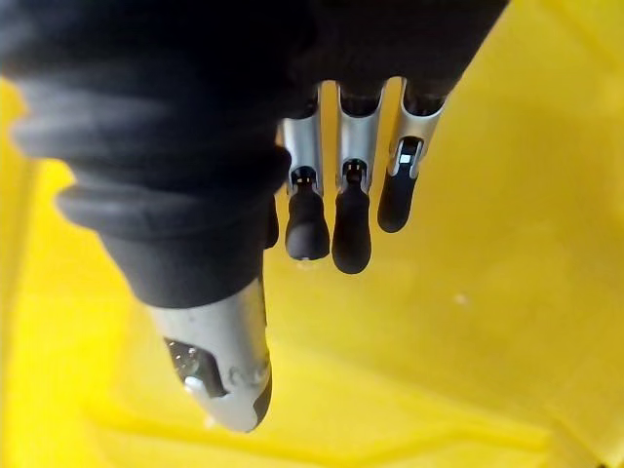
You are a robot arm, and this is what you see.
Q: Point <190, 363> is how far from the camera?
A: 6 centimeters
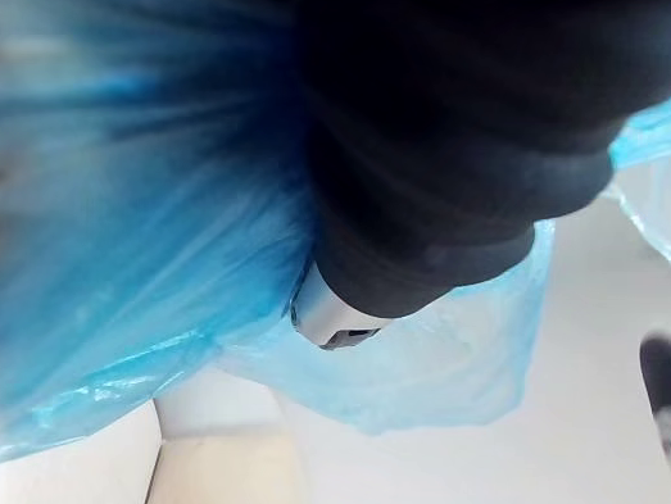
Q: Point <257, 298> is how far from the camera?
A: 10 centimeters
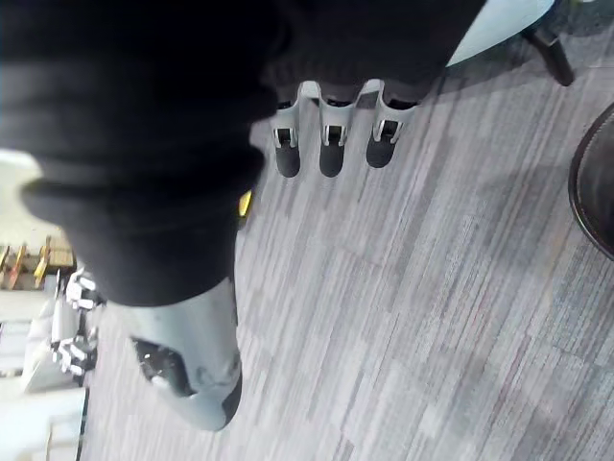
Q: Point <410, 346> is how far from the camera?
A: 68 centimeters
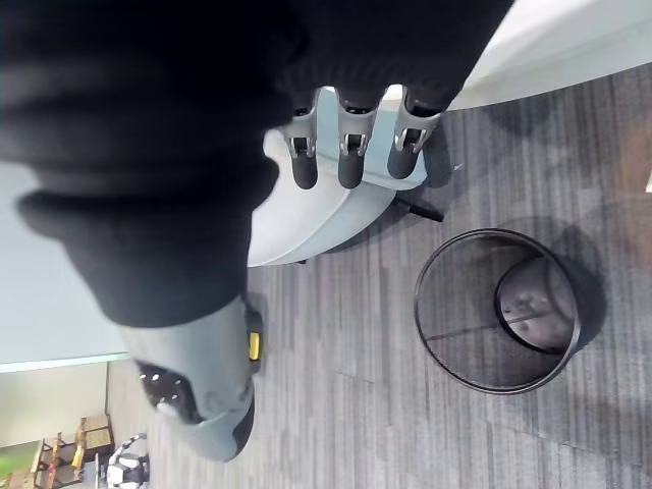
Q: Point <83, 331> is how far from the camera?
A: 134 centimeters
